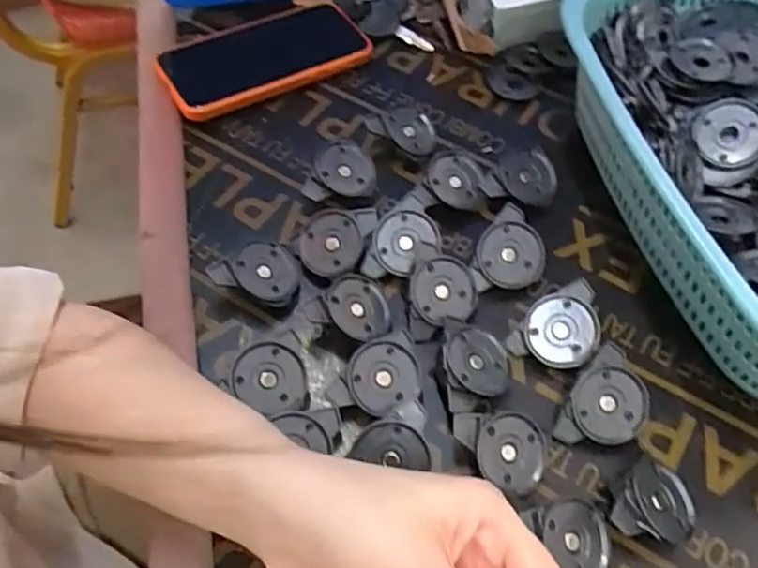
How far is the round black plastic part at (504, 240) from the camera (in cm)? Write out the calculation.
Endpoints: (533, 228), (489, 283)
Physical size ≈ 4.5 cm
Apparent size = √((533 − 489)² + (283 − 228)²) = 70 px
Focal length ≈ 660 px
Distance from the camera = focal length × physical size ÷ apparent size = 660 × 4.5 ÷ 70 = 42.4 cm
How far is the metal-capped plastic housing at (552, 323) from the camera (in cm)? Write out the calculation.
Endpoints: (504, 340), (600, 340)
Physical size ≈ 5.7 cm
Apparent size = 600 − 504 = 96 px
Distance from the camera = focal length × physical size ÷ apparent size = 660 × 5.7 ÷ 96 = 39.2 cm
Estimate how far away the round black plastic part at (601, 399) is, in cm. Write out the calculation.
Endpoints: (617, 346), (567, 444)
Physical size ≈ 6.2 cm
Apparent size = √((617 − 567)² + (444 − 346)²) = 110 px
Distance from the camera = focal length × physical size ÷ apparent size = 660 × 6.2 ÷ 110 = 37.2 cm
